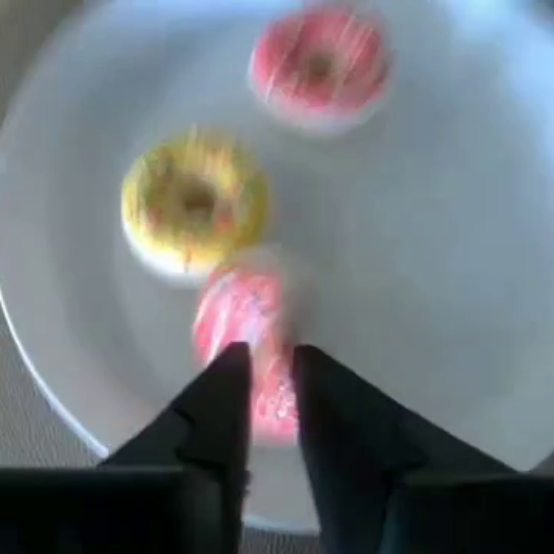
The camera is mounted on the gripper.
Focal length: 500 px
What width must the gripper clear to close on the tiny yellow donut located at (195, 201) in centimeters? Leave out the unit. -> 4.8
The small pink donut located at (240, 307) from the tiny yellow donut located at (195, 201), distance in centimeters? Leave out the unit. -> 3.7
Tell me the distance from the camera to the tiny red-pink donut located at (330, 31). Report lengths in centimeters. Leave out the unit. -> 17.3
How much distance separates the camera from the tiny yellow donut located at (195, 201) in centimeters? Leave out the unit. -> 15.7
